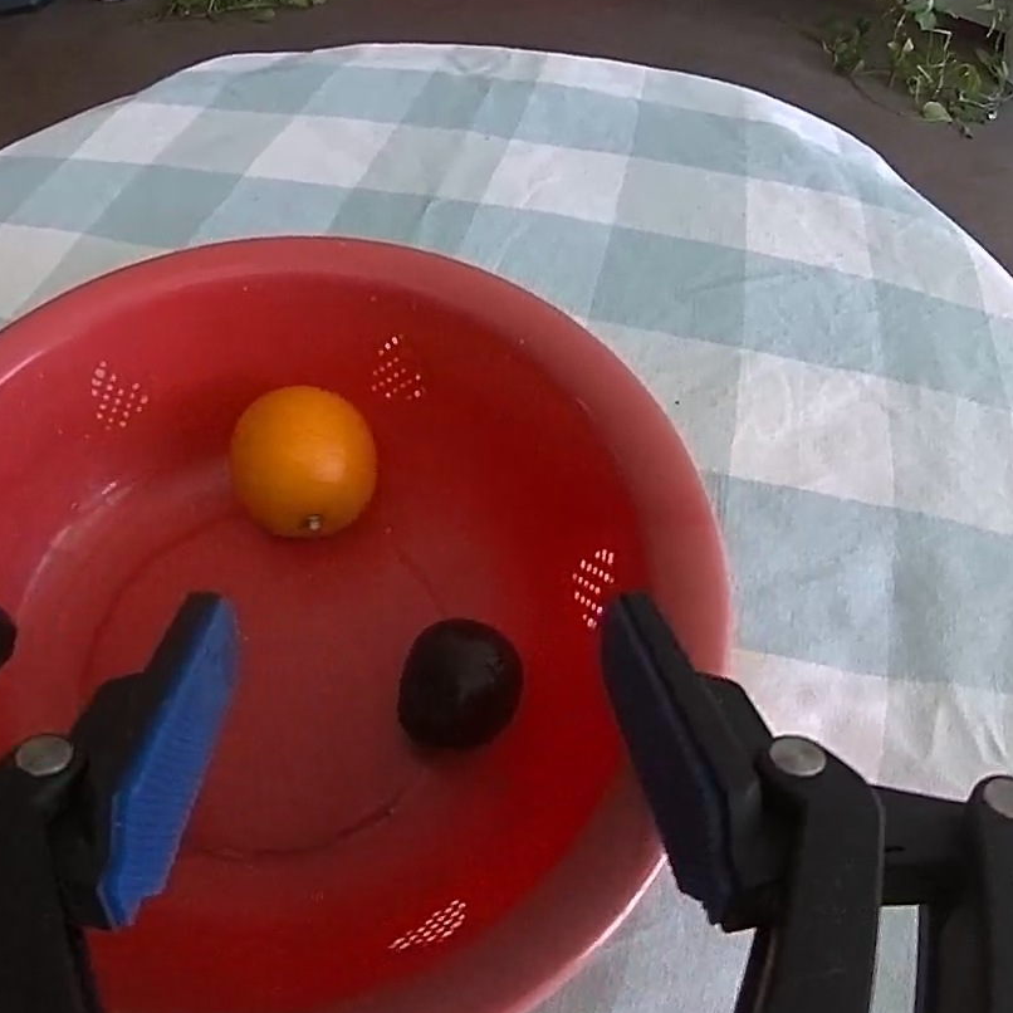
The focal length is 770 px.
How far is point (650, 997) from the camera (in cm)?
12.5
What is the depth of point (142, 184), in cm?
33.1
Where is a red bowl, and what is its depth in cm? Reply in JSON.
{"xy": [367, 903], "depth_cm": 13.2}
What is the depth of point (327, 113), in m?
0.36
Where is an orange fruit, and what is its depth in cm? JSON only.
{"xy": [304, 460], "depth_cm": 18.6}
